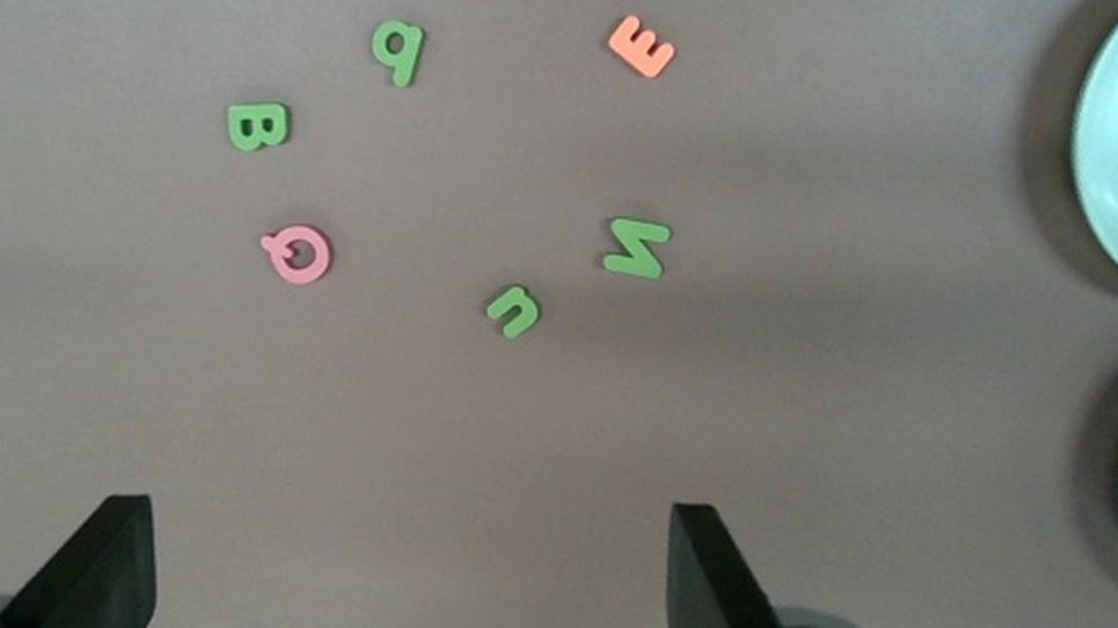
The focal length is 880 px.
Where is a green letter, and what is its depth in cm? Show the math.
Position in the image: (258, 125)
Edges: (229, 126), (287, 126)
Apparent size = 287 - 229 = 58 px
Physical size ≈ 3.3 cm
Distance = focal length * physical size / apparent size = 880 * 3.3 / 58 = 50.1 cm
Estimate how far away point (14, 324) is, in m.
0.507
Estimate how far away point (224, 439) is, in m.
0.516
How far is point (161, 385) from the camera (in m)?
0.511
